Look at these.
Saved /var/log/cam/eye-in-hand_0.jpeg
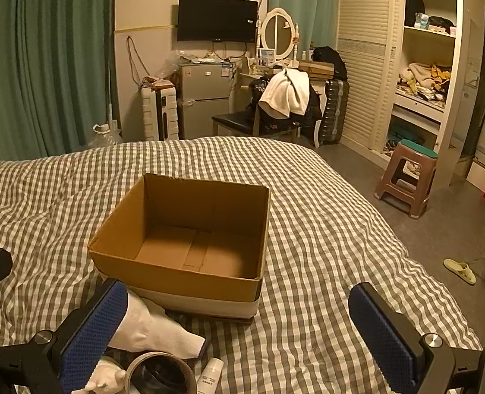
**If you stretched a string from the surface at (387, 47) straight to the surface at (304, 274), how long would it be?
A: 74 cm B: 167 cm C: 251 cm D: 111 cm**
C

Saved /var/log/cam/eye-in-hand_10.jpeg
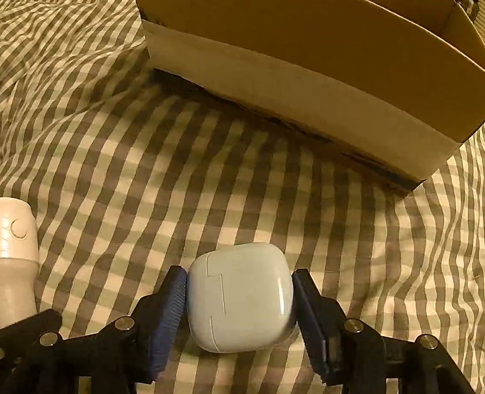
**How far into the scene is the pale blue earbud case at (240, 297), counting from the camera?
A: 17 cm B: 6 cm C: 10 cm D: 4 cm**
C

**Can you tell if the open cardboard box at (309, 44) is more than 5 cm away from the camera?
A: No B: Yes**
B

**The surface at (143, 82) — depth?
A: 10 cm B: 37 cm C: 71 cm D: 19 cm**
D

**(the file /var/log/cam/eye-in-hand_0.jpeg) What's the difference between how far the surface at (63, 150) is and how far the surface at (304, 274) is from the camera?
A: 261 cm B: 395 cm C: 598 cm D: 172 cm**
D

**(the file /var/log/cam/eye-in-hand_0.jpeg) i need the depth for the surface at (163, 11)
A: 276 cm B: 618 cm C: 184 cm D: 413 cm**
C

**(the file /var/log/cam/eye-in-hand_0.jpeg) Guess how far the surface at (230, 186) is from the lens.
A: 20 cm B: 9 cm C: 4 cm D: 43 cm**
D

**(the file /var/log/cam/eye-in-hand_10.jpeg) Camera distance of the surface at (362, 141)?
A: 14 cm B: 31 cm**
A

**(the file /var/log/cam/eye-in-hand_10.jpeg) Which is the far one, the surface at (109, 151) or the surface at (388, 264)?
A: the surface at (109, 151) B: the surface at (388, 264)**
A

